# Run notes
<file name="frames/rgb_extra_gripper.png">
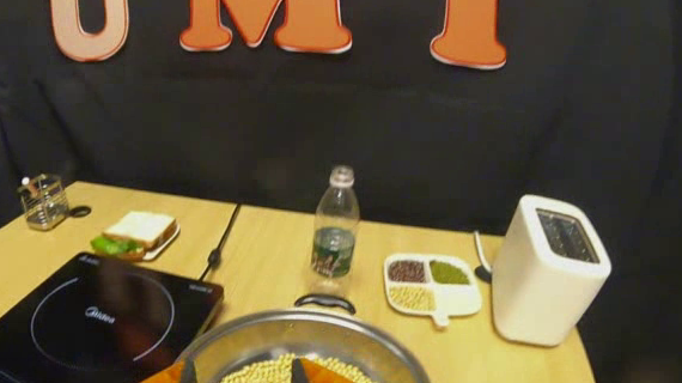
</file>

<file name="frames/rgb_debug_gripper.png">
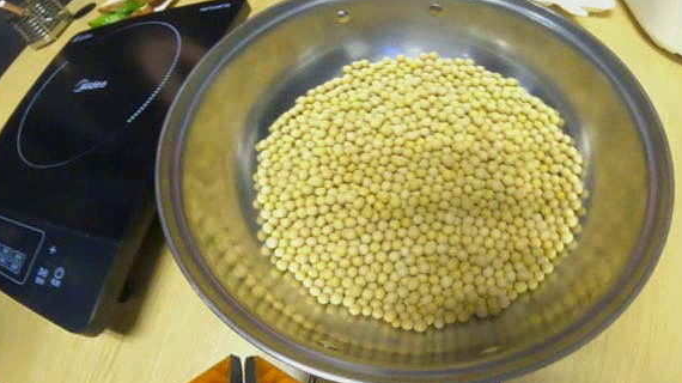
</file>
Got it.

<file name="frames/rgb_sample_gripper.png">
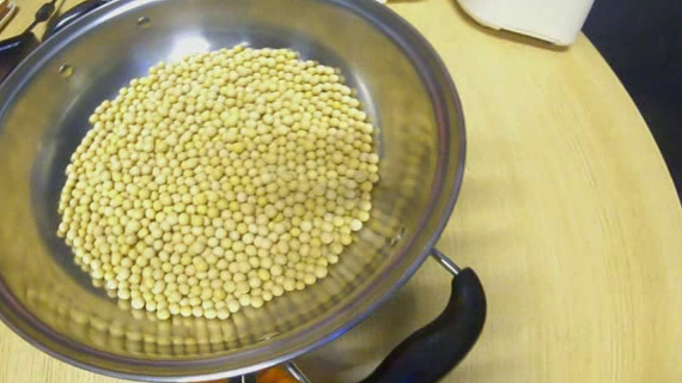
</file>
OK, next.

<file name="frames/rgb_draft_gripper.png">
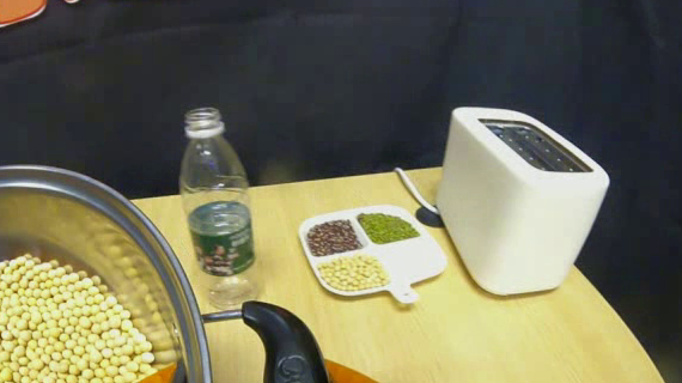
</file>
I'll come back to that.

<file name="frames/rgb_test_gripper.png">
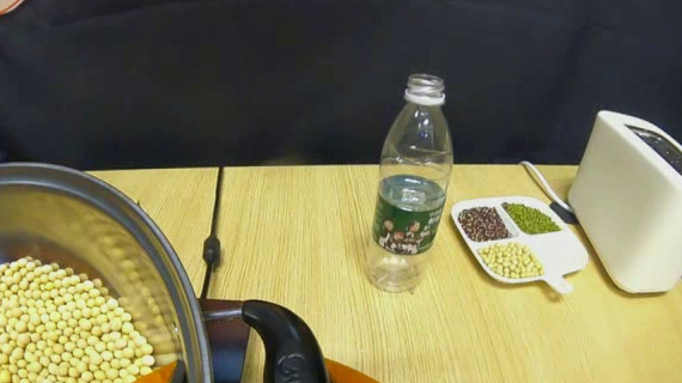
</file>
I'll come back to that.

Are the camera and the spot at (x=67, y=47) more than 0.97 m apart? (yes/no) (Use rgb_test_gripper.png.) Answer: no
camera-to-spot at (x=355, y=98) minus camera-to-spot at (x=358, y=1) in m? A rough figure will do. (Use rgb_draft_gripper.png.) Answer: 0.09 m
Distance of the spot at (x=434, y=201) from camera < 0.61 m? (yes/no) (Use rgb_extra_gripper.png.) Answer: no
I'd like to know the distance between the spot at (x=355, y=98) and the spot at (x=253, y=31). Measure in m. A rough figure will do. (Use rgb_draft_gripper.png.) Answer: 0.21 m
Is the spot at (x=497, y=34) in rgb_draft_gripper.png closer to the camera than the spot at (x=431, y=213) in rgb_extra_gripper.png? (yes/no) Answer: yes
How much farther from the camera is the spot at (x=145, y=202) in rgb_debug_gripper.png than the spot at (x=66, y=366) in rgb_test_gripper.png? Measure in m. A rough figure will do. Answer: 0.07 m
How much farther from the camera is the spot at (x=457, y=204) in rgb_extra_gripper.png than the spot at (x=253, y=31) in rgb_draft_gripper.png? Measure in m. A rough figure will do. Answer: 0.25 m
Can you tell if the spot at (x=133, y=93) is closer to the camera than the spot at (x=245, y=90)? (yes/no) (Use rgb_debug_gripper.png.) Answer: no
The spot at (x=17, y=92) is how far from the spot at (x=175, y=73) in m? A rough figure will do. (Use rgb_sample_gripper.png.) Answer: 0.10 m
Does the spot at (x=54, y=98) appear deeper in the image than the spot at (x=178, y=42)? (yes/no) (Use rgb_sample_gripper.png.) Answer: no
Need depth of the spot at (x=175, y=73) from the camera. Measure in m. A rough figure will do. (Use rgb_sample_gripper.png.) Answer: 0.21 m
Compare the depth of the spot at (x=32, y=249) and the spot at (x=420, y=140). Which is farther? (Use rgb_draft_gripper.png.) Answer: the spot at (x=420, y=140)
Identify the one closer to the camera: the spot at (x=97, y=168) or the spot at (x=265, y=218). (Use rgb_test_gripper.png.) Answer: the spot at (x=265, y=218)
